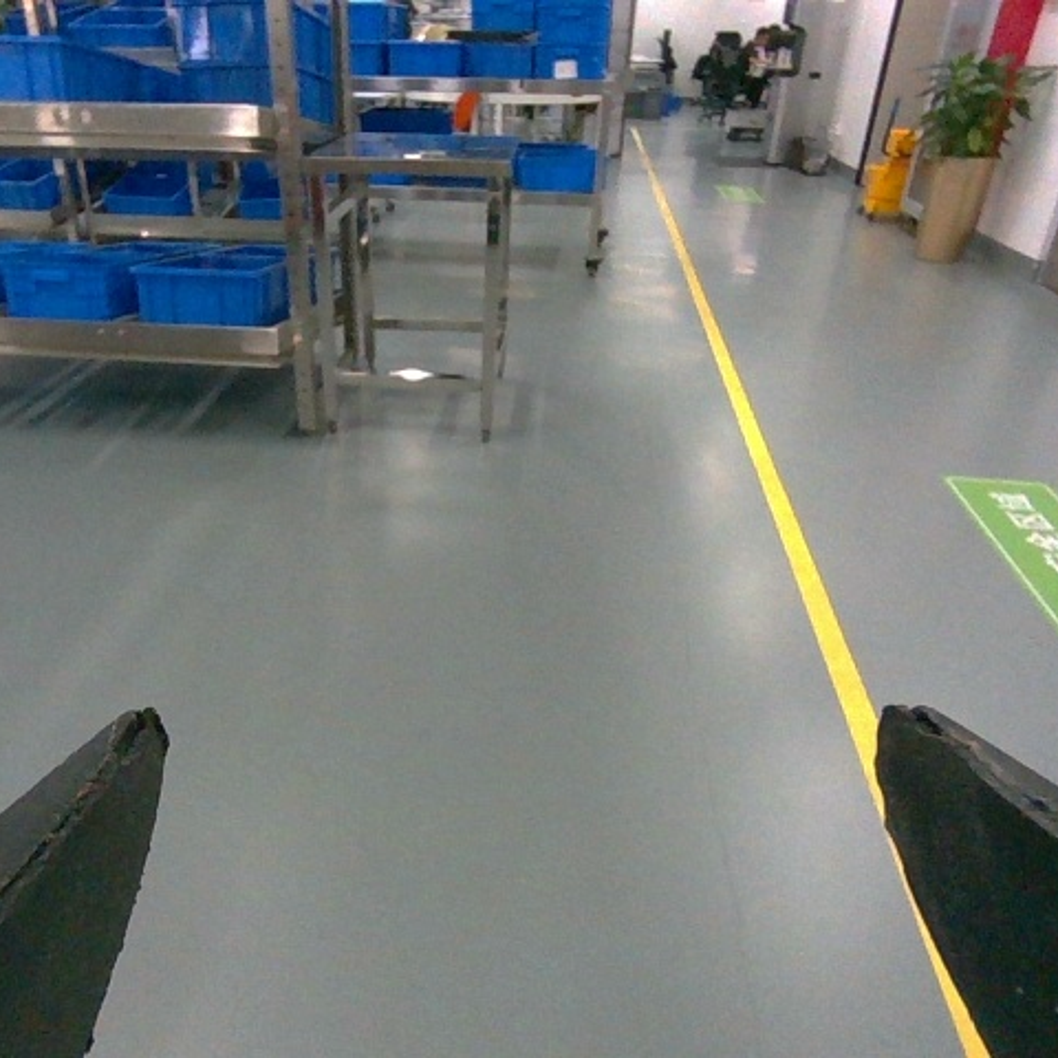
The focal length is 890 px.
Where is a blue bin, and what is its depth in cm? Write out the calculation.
Position in the image: (173, 287)
Edge pixels: (139, 288), (285, 288)
Size in the image = 285 - 139 = 146 px
Real size: about 38.8 cm
Distance from the camera = focal length * real size / size in the image = 890 * 38.8 / 146 = 236.5 cm
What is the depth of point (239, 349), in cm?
239.3
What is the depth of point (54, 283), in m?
2.424
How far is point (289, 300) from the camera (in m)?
2.565
